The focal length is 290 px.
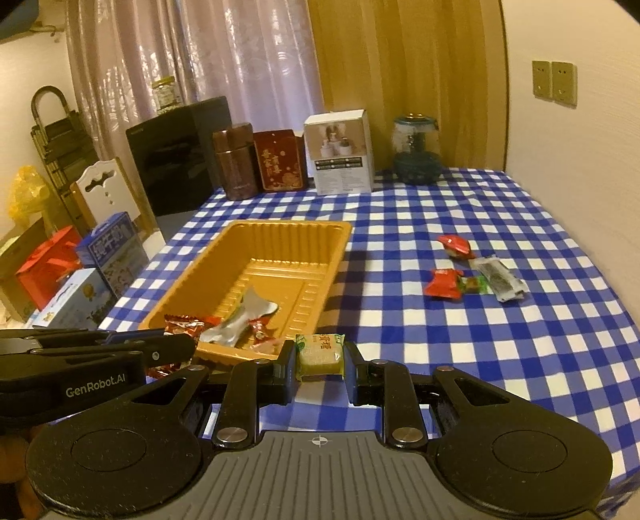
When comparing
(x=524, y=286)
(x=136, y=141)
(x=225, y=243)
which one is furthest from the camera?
(x=136, y=141)

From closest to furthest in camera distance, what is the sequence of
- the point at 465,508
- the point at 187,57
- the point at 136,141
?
the point at 465,508
the point at 136,141
the point at 187,57

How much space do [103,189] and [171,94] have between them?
2.281ft

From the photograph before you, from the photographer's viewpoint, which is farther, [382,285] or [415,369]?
[382,285]

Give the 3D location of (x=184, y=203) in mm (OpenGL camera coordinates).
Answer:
(-493, 270, -1004)

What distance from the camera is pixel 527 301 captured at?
33.5 cm

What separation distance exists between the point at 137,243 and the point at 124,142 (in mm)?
1262

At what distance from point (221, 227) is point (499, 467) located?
2.206 feet

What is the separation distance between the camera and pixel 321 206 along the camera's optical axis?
2.149 ft

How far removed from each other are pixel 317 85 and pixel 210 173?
855 millimetres

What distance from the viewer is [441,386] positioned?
77 mm

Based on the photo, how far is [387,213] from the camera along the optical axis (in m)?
0.584

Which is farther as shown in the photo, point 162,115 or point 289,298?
point 162,115

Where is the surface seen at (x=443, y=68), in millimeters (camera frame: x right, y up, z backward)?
(316, 528, -573)

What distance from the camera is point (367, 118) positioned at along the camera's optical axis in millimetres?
648

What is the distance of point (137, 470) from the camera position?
4.0cm

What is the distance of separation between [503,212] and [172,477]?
26.10 inches

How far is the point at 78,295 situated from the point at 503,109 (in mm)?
1333

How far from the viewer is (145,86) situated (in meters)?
1.362

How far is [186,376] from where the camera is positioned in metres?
0.081

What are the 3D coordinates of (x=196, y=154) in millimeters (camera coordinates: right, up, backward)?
(-407, 409, -878)

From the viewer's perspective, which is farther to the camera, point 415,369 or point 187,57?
point 187,57

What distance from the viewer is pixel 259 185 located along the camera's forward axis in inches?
30.04
